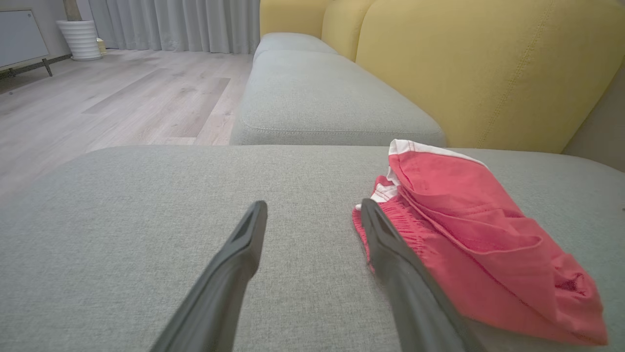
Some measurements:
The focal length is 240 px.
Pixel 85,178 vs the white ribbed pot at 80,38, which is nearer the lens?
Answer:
pixel 85,178
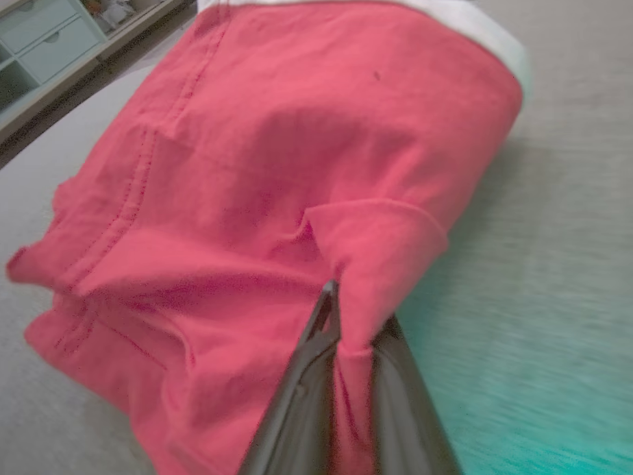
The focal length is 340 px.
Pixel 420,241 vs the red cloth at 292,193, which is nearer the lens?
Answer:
pixel 420,241
